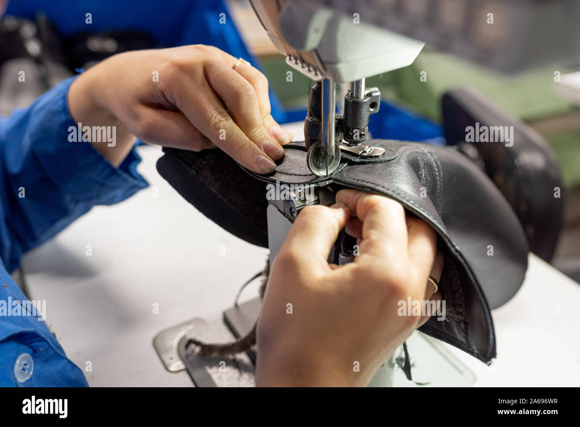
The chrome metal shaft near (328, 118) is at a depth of 41.2 centimeters.
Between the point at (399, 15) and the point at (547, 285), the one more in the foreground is the point at (399, 15).
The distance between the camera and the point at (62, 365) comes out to 45.3 centimeters.
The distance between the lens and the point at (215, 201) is 50.4 centimeters.
